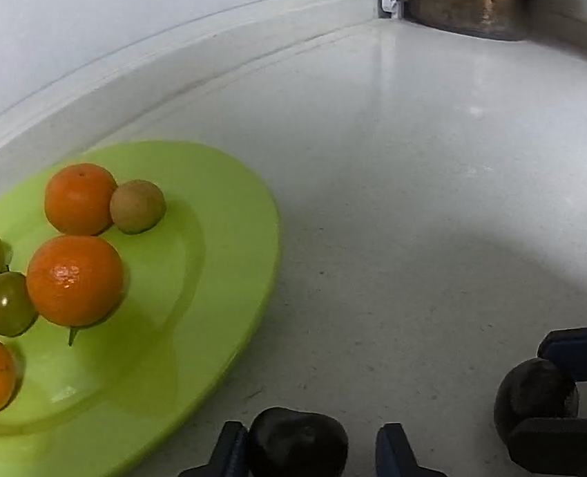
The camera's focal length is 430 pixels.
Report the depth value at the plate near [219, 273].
16.1 cm
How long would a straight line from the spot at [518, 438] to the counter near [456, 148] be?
20.0 cm
